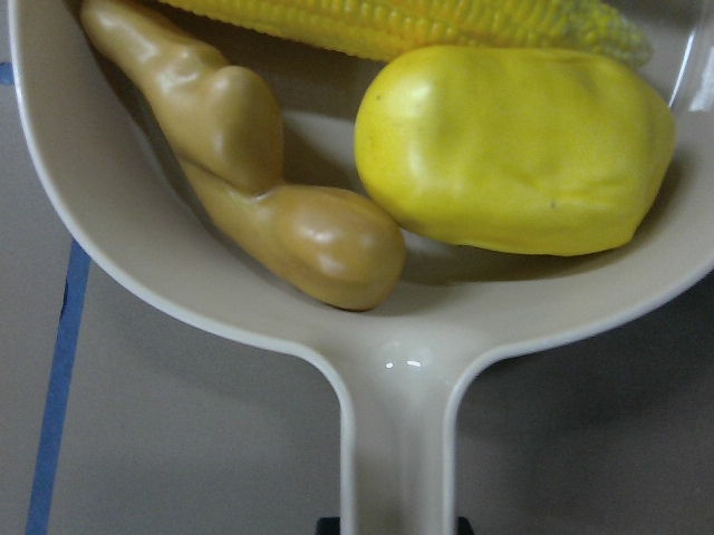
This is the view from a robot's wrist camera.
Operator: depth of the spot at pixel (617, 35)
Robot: As far as I can tell, the spot at pixel (617, 35) is 15.3 cm from the camera.
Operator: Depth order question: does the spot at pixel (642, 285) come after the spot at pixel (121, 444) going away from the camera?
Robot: no
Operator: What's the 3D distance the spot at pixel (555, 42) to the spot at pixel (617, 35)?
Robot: The distance separating the spot at pixel (555, 42) and the spot at pixel (617, 35) is roughly 2.1 cm.
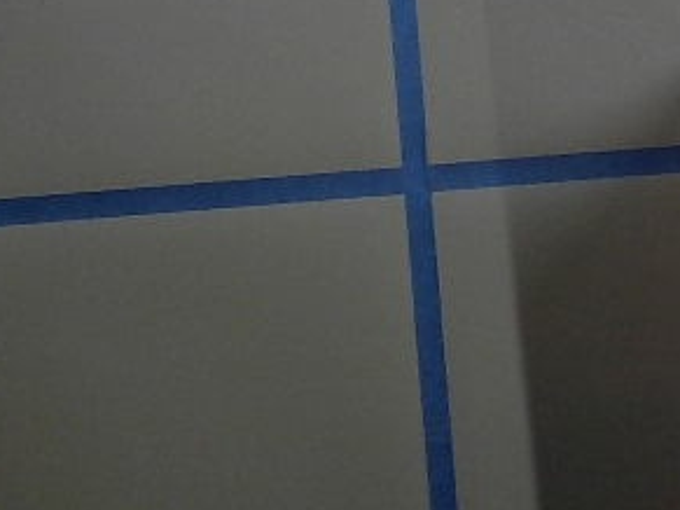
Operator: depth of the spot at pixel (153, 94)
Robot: As far as I can tell, the spot at pixel (153, 94) is 40.0 cm from the camera.
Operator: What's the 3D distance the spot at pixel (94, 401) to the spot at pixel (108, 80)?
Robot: The distance separating the spot at pixel (94, 401) and the spot at pixel (108, 80) is roughly 11.6 cm.
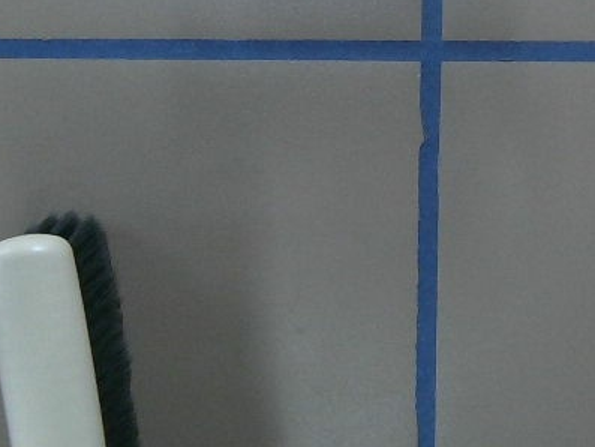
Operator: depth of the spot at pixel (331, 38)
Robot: As far as I can tell, the spot at pixel (331, 38) is 33.2 cm from the camera.
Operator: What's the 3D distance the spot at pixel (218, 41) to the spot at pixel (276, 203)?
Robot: The distance separating the spot at pixel (218, 41) and the spot at pixel (276, 203) is roughly 8.4 cm.
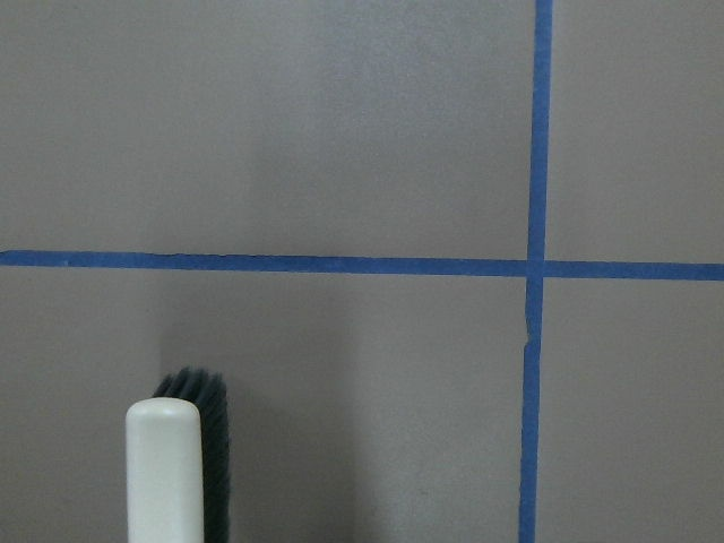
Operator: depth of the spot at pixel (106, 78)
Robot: As far as I can tell, the spot at pixel (106, 78) is 31.7 cm from the camera.
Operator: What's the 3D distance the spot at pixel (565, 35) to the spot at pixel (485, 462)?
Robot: The distance separating the spot at pixel (565, 35) and the spot at pixel (485, 462) is roughly 25.7 cm.
